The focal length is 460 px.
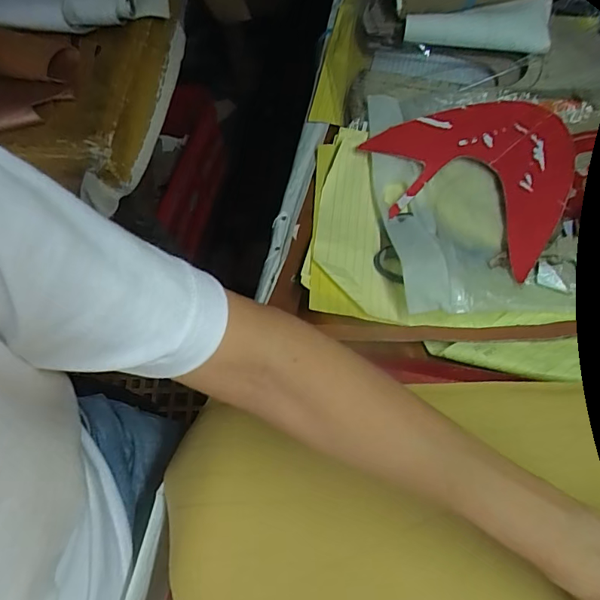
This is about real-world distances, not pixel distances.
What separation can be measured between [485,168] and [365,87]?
0.17m

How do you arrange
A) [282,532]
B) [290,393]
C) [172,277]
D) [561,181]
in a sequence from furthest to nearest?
[561,181]
[282,532]
[290,393]
[172,277]

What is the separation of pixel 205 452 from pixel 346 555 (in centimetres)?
12.8

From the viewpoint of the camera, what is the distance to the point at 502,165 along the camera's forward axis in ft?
1.67

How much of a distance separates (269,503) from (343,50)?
0.57 metres

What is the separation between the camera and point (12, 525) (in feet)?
0.70

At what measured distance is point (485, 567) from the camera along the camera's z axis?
0.999 ft

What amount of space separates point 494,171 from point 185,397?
466 mm

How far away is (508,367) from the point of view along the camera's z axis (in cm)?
39.6

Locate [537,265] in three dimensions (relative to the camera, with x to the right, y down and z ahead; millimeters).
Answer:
(230, -33, 448)

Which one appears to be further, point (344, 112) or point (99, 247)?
point (344, 112)

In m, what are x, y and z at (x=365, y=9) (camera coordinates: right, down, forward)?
(0.092, -0.410, 0.655)

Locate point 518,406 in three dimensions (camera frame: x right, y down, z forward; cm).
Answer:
(16.7, 8.2, 35.6)

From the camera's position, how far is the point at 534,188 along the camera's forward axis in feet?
1.59

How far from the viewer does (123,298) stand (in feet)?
0.63

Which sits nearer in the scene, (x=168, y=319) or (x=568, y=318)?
(x=168, y=319)

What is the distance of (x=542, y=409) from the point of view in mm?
352

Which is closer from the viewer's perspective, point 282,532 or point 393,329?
point 282,532

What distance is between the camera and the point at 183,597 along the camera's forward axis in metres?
0.31

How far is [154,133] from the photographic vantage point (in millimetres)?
744

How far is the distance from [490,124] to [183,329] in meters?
0.46

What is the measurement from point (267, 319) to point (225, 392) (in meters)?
0.05

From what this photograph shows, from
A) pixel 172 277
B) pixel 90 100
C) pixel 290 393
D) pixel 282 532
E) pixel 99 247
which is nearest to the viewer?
pixel 99 247
